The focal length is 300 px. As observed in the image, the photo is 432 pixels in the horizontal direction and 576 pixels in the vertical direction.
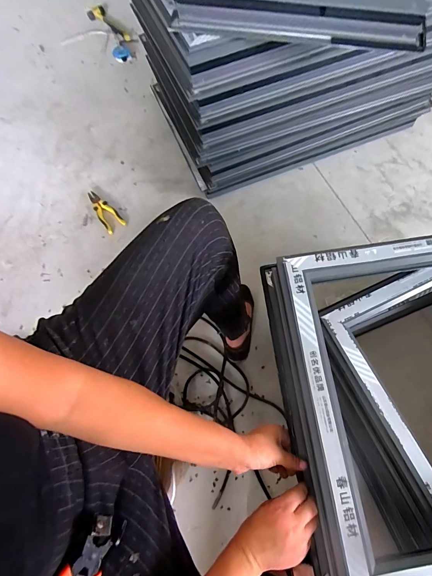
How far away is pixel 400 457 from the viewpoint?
1.330 ft

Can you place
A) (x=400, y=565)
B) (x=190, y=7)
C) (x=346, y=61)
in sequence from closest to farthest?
(x=400, y=565) → (x=190, y=7) → (x=346, y=61)

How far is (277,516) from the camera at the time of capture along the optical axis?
327mm

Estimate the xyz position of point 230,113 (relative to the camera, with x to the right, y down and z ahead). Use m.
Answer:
(0.061, -0.448, 0.918)

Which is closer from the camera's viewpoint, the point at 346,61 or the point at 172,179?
the point at 346,61

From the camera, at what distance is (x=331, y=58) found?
85.8 centimetres

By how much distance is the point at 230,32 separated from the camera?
0.768 metres

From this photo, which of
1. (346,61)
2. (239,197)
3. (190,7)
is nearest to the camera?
(190,7)

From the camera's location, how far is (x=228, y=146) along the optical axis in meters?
1.011

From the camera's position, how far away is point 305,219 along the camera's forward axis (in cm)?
110.3

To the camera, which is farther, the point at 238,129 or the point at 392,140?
the point at 392,140

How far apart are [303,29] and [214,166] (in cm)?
40.8

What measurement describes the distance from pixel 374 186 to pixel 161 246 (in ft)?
3.286

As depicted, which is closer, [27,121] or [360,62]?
[360,62]

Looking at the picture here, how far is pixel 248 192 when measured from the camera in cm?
117.0

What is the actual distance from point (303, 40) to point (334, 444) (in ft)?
2.831

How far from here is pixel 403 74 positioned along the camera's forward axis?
0.997m

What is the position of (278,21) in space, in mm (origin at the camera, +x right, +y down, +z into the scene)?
(149, -541, 735)

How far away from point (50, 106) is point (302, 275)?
1325 millimetres

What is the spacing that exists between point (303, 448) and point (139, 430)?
0.252 meters

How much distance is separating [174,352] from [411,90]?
3.982 feet

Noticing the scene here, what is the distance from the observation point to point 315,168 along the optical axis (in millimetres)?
1194

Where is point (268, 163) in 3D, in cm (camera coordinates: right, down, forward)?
(20.5, -41.0, 113.4)
